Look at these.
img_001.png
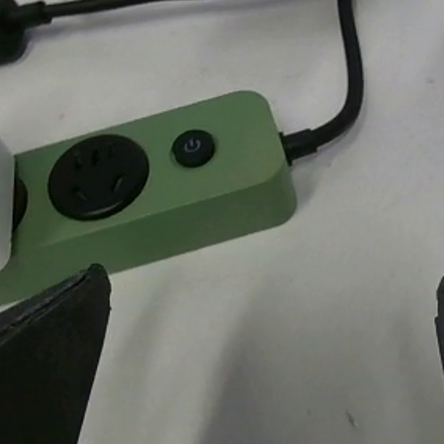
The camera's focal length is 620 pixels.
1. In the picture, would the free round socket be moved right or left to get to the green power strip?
right
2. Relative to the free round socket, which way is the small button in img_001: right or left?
right
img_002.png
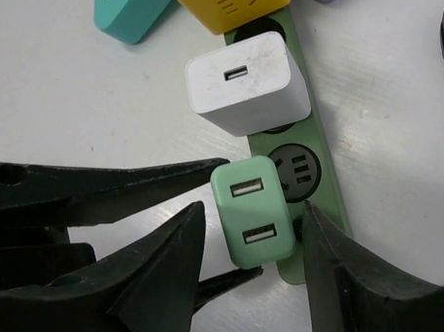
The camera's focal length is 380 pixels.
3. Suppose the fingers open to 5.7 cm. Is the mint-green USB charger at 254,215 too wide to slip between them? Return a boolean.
false
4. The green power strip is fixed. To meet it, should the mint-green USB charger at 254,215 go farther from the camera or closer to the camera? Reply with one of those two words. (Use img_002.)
farther
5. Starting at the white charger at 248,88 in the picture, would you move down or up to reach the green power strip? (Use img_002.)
down
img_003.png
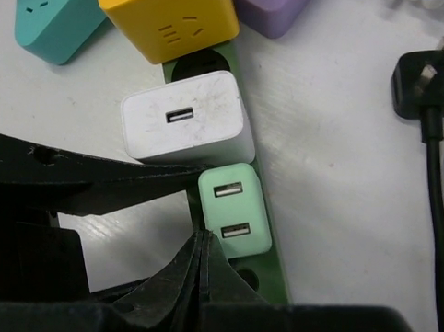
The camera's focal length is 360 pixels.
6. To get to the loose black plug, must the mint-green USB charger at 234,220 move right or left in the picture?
right
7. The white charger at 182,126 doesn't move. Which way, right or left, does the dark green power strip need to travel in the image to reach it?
left
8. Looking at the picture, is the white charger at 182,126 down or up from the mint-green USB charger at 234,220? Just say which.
up
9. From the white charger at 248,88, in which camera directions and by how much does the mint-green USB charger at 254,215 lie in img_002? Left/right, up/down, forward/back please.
0.4 cm to the right / 5.6 cm down / 4.7 cm back
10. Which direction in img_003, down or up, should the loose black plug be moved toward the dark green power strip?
down
